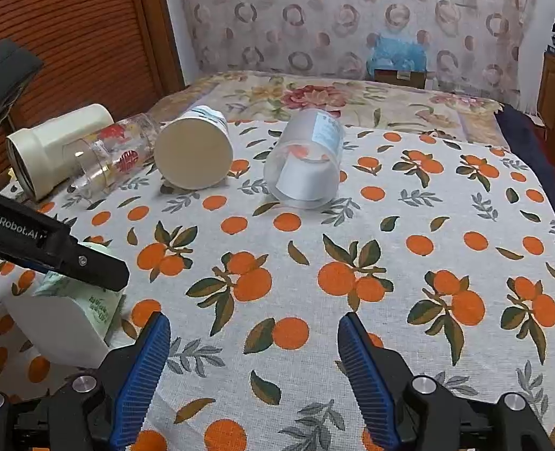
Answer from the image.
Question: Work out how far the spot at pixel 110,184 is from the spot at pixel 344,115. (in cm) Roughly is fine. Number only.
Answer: 91

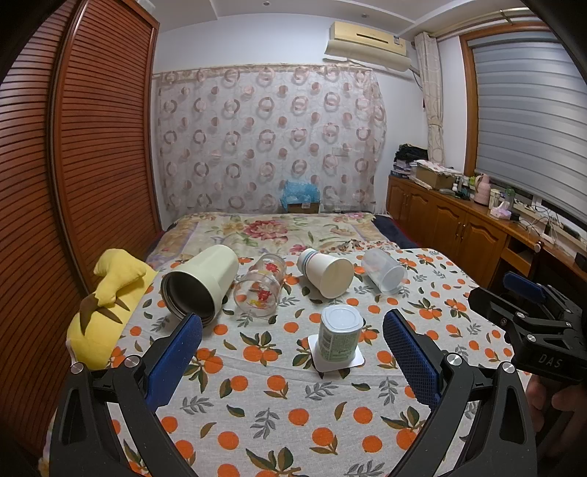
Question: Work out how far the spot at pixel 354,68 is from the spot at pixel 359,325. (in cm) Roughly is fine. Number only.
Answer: 245

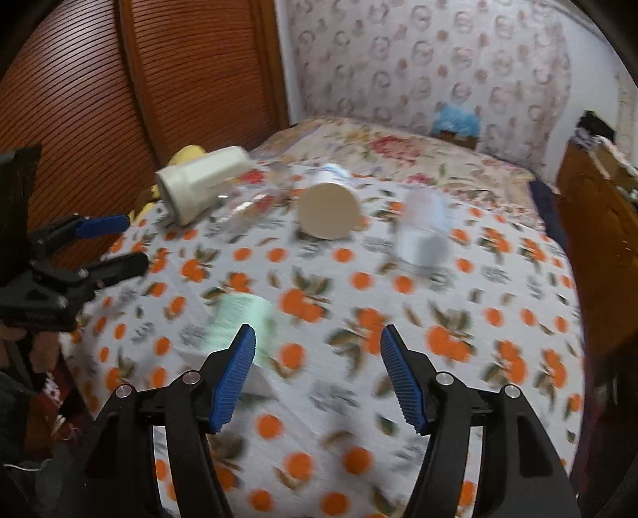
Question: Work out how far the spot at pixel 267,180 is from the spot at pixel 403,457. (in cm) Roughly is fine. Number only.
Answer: 32

